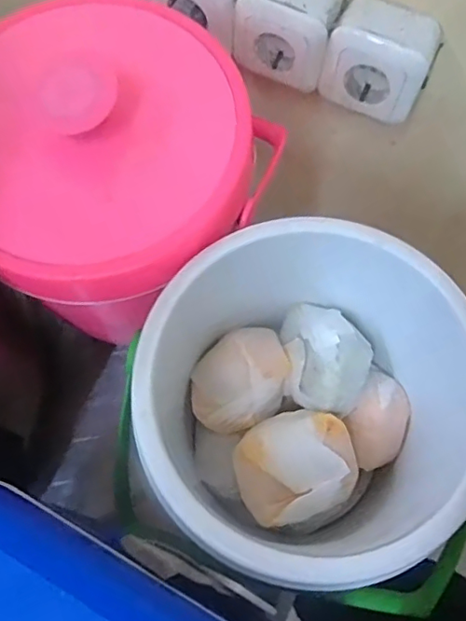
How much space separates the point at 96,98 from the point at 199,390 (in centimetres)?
22.7

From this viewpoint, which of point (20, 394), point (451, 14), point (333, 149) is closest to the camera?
point (451, 14)

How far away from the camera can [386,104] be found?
45.5cm

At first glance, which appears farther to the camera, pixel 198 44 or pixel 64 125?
pixel 198 44

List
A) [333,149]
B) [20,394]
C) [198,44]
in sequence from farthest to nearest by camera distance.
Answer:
[333,149] > [20,394] > [198,44]

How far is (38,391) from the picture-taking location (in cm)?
51.2

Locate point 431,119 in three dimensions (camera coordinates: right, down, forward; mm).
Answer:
(186, -178, 512)

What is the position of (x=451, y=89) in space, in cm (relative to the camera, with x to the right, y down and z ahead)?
(19.1, -19.3, 47.8)

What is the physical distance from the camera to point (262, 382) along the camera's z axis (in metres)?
0.424

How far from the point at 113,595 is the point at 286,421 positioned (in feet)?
0.590

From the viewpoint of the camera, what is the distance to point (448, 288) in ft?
1.115

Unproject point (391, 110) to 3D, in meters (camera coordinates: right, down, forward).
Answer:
(0.132, -0.166, 0.456)

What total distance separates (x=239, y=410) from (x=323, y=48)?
0.977ft

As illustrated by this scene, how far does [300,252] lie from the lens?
43.4 cm

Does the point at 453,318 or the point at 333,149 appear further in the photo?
the point at 333,149

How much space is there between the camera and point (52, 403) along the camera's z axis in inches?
21.09

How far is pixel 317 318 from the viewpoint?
0.431 metres

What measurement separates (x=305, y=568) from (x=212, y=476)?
0.187 metres

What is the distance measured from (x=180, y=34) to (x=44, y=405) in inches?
13.62

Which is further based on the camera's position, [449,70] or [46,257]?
[449,70]

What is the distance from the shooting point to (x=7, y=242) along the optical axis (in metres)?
0.339

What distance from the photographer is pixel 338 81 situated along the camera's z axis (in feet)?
1.507

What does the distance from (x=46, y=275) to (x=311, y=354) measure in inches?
7.93
